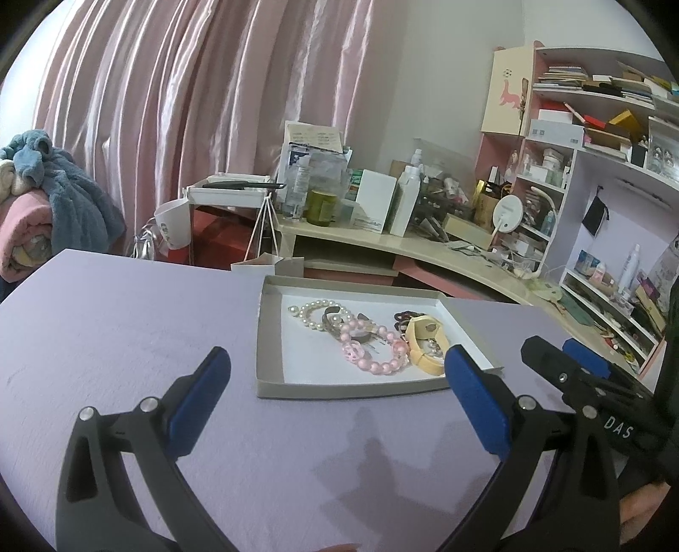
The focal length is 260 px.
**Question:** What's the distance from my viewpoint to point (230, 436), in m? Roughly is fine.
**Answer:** About 0.17 meters.

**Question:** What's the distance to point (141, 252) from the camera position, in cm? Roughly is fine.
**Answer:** About 64 centimeters.

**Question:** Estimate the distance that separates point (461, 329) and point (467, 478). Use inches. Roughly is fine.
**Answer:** About 10 inches.

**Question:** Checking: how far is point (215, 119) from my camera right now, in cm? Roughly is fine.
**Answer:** About 79 centimeters.

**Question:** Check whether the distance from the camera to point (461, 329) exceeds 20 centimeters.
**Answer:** Yes.

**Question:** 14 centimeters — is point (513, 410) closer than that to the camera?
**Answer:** Yes.

